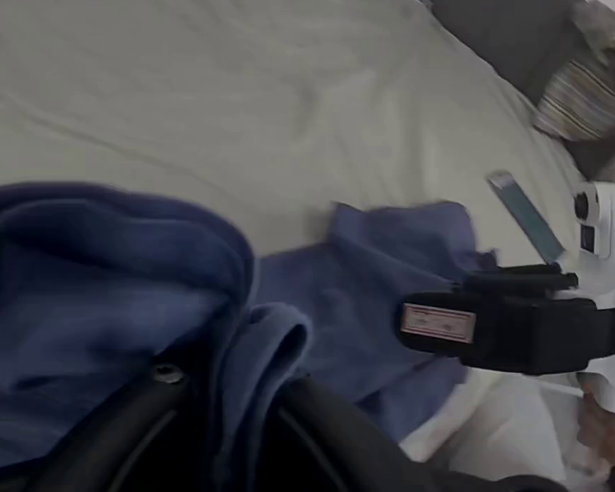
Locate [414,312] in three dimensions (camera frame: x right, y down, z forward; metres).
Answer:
(0.061, 0.038, 0.224)

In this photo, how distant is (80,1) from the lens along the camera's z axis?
0.370 metres

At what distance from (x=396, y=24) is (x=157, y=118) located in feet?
2.112

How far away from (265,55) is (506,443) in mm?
524

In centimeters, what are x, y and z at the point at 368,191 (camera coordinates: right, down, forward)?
(6.4, -5.4, 41.2)

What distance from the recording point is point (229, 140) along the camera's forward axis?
1.179 ft

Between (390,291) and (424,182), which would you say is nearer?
(390,291)

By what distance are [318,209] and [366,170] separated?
0.314 feet

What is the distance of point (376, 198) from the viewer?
412 millimetres

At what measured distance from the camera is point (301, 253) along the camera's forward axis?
0.322m

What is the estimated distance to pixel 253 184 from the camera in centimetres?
34.4

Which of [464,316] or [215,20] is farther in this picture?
[215,20]

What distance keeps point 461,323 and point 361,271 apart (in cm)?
12.0

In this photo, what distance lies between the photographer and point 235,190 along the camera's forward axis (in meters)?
0.329

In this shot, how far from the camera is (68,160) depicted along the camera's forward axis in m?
0.260

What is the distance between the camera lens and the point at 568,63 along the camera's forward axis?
2.162ft

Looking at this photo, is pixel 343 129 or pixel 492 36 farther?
pixel 492 36
